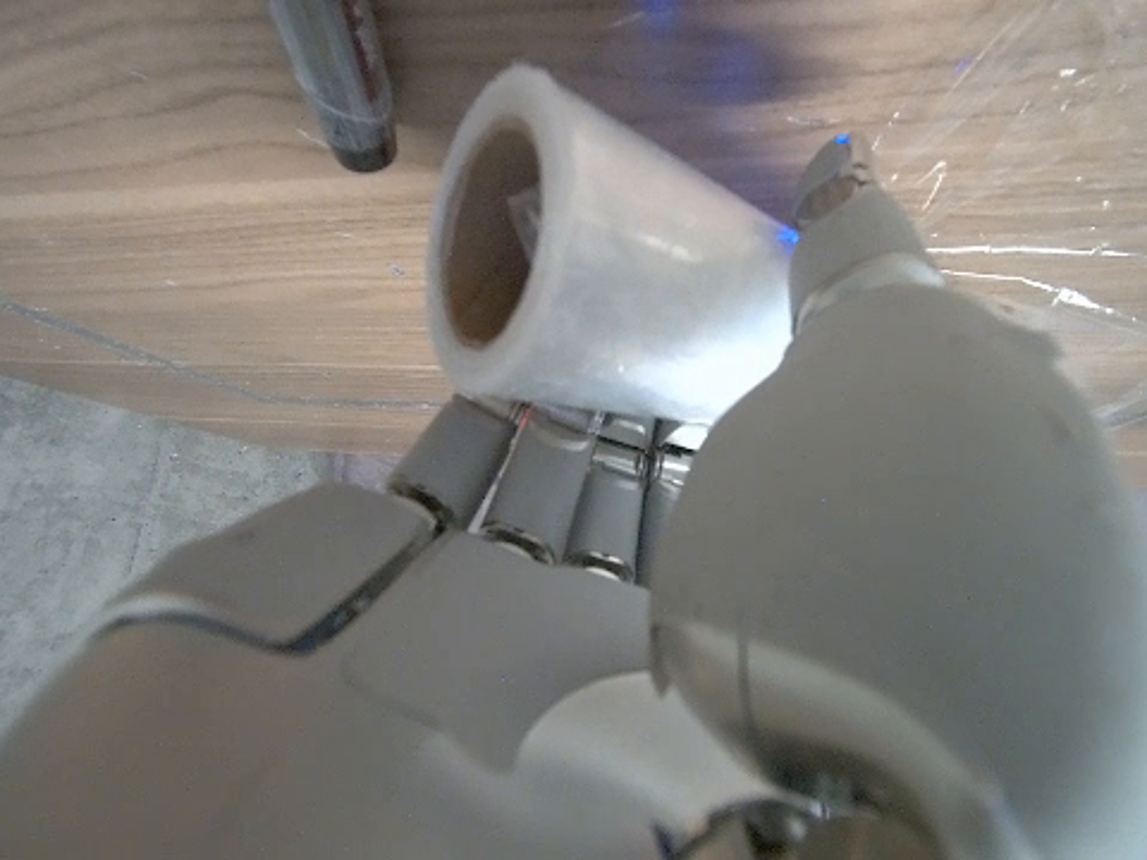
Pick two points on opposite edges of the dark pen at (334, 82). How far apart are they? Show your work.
Physical size ≈ 2.0 cm
Opposite edges: (301, 91), (386, 69)
Size in the image = sqrt((386 - 301)^2 + (91 - 69)^2) = 88 px
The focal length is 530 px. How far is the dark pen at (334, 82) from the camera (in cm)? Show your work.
Distance = focal length * physical size / size in the image = 530 * 2.0 / 88 = 12.0 cm
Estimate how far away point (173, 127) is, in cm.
16.8
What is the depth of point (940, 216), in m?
0.179
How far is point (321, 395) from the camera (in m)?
0.455
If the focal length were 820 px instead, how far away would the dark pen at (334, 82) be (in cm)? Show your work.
Distance = focal length * physical size / size in the image = 820 * 2.0 / 88 = 18.6 cm
